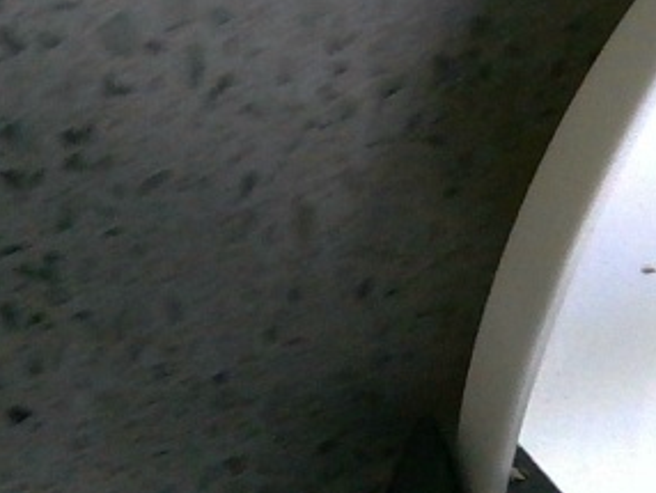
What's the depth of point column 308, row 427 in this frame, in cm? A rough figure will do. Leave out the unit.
10
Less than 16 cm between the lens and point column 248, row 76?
yes
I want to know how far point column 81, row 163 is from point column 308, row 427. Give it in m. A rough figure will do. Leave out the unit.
0.04
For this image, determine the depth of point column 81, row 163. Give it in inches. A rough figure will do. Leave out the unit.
3
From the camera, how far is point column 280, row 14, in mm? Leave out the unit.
86
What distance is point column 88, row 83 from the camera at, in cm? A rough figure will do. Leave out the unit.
8
